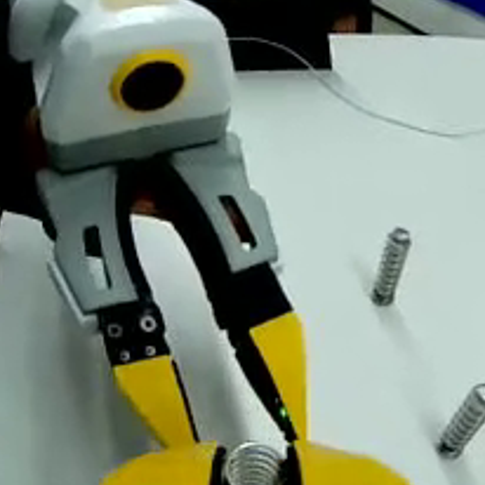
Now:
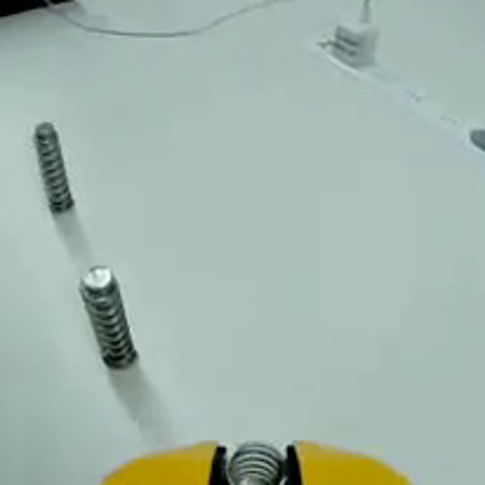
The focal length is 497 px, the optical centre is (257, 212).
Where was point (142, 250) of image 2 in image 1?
[458, 355]
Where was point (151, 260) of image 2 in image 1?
[466, 365]
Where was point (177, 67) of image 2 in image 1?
[453, 172]
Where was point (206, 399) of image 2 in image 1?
out of view
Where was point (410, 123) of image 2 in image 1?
out of view
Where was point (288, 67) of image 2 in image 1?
out of view
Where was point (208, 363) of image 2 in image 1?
out of view
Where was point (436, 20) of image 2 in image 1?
out of view
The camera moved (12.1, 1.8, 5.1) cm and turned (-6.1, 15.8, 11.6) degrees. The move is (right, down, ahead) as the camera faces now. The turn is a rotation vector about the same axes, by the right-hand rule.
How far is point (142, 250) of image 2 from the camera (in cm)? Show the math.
Match in image 1: (458, 355)
Lens distortion: too large to triangulate
Depth by eye: about 27.1 cm
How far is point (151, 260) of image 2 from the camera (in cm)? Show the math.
Match in image 1: (466, 365)
Lens distortion: too large to triangulate
Depth by eye: about 26.7 cm
